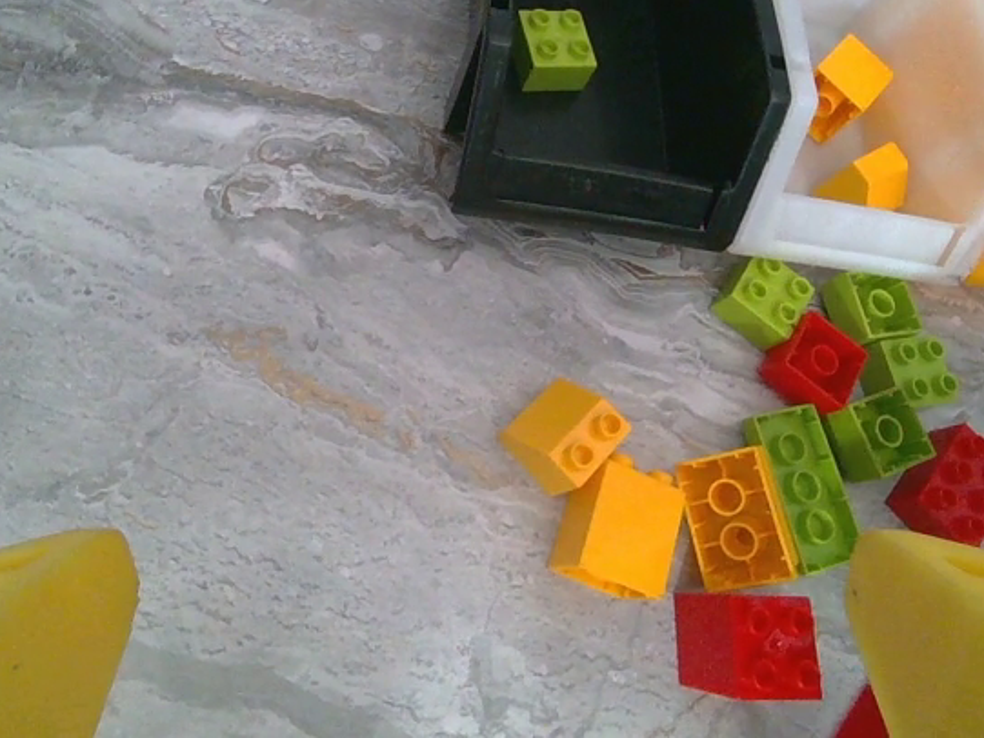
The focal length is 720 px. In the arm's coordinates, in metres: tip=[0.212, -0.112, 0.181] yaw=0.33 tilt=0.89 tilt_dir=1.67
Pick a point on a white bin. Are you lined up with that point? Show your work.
White bin: pixel (853, 237)
Where the gripper would land, going straight down: (356, 597)
Error right in the picture ≈ 0.199 m
Error up in the picture ≈ 0.146 m
Picture right, in the arm's axes = (cos(yaw), sin(yaw)) = (cos(0.33), sin(0.33)) = (0.946, 0.324)
Picture up, in the arm's axes = (-sin(yaw), cos(yaw)) = (-0.324, 0.946)
Move = error right · picture right + error up · picture up = 0.199 · (0.946, 0.324) + 0.146 · (-0.324, 0.946) = (0.141, 0.203) m
Goal = tip + move = (0.212, -0.112) + (0.141, 0.203) = (0.353, 0.091) m
Distance to move = √(0.141² + 0.203²) = 0.247 m
Lined up (within 0.02 m)? 0.247 ≥ 0.02, so no
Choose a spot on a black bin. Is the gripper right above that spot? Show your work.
Black bin: pixel (599, 193)
Where the gripper would land, going straight down: (356, 597)
Error right in the picture ≈ 0.080 m
Error up in the picture ≈ 0.148 m
Picture right, in the arm's axes = (cos(yaw), sin(yaw)) = (cos(0.33), sin(0.33)) = (0.946, 0.324)
Picture up, in the arm's axes = (-sin(yaw), cos(yaw)) = (-0.324, 0.946)
Move = error right · picture right + error up · picture up = 0.080 · (0.946, 0.324) + 0.148 · (-0.324, 0.946) = (0.028, 0.166) m
Goal = tip + move = (0.212, -0.112) + (0.028, 0.166) = (0.240, 0.054) m
Distance to move = √(0.028² + 0.166²) = 0.168 m
Lined up (within 0.02 m)? 0.168 ≥ 0.02, so no
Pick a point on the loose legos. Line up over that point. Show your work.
Loose legos: pixel (763, 466)
Where the gripper would land, going straight down: (356, 597)
Error right in the picture ≈ 0.141 m
Error up in the picture ≈ 0.046 m
Picture right, in the arm's axes = (cos(yaw), sin(yaw)) = (cos(0.33), sin(0.33)) = (0.946, 0.324)
Picture up, in the arm's axes = (-sin(yaw), cos(yaw)) = (-0.324, 0.946)
Move = error right · picture right + error up · picture up = 0.141 · (0.946, 0.324) + 0.046 · (-0.324, 0.946) = (0.118, 0.089) m
Goal = tip + move = (0.212, -0.112) + (0.118, 0.089) = (0.330, -0.023) m
Distance to move = √(0.118² + 0.089²) = 0.148 m
Lined up before the move (within 0.02 m)? 0.148 ≥ 0.02, so no
